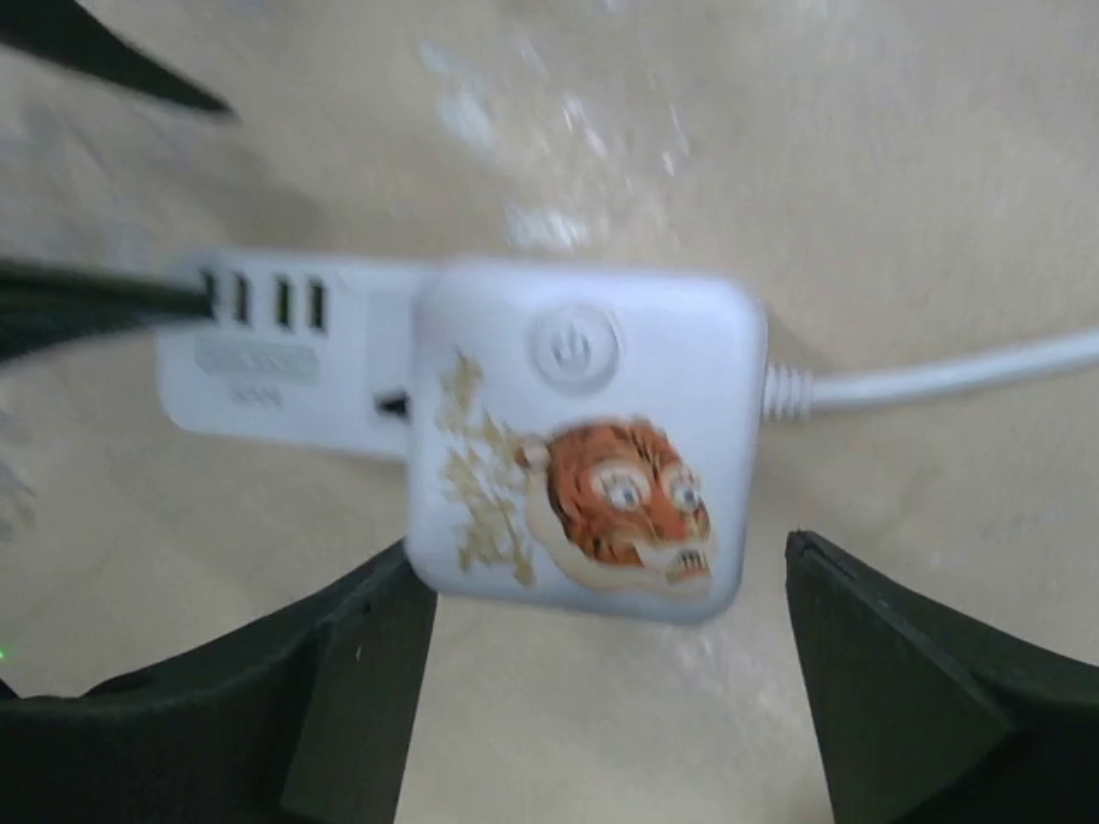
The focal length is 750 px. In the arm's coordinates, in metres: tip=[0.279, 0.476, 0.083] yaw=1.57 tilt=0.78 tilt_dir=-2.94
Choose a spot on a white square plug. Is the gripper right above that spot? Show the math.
White square plug: at (586, 447)
Where the gripper would land: (613, 554)
Gap right in the image ~ 0.002 m
Gap up in the image ~ 0.024 m
Image right, in the arm's axes = (cos(yaw), sin(yaw)) = (cos(1.57), sin(1.57)) = (0.001, 1.000)
Image up, in the arm's axes = (-sin(yaw), cos(yaw)) = (-1.000, 0.001)
Move = gap right * image right + gap up * image up = 0.002 * (0.001, 1.000) + 0.024 * (-1.000, 0.001) = (-0.024, 0.002) m
Target = tip + move = (0.279, 0.476) + (-0.024, 0.002) = (0.255, 0.478) m
Length of the move = sqrt((-0.024)**2 + 0.002**2) = 0.024 m
Lined up (within 0.02 m)? 0.024 >= 0.02, so no
